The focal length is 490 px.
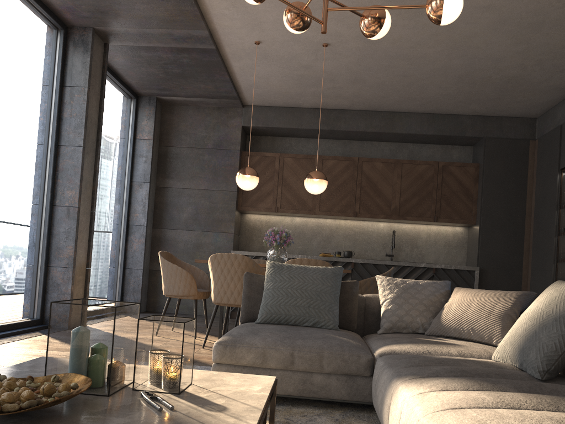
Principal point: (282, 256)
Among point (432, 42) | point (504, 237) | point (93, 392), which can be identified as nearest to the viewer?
point (93, 392)

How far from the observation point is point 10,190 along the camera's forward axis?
4.21 meters

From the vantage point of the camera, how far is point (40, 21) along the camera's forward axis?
4.47 meters

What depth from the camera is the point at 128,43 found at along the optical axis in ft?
16.9

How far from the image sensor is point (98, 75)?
16.7 feet

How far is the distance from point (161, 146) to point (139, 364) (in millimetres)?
6040

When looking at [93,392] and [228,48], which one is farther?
[228,48]

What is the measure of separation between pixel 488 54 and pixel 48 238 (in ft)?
15.7

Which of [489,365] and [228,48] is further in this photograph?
[228,48]

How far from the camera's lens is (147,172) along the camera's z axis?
6.73 m

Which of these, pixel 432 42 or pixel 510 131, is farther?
pixel 510 131

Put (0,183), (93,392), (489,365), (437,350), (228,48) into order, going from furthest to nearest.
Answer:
(228,48) > (0,183) > (437,350) > (489,365) > (93,392)

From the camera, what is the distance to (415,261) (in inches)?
285

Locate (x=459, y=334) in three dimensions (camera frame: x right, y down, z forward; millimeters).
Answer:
(1045, 457, 2872)

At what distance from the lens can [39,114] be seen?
15.0ft

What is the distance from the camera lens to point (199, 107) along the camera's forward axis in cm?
705

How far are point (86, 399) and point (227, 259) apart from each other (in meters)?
2.79

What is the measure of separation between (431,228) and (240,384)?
20.0 feet

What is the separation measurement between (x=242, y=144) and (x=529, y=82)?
3.77m

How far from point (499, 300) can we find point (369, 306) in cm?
83

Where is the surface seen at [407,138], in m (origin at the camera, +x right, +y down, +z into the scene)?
(1.81, -1.71, 7.05)

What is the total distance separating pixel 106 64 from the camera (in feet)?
17.1

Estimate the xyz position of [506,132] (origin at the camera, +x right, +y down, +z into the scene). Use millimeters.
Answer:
(3092, -1708, 6718)
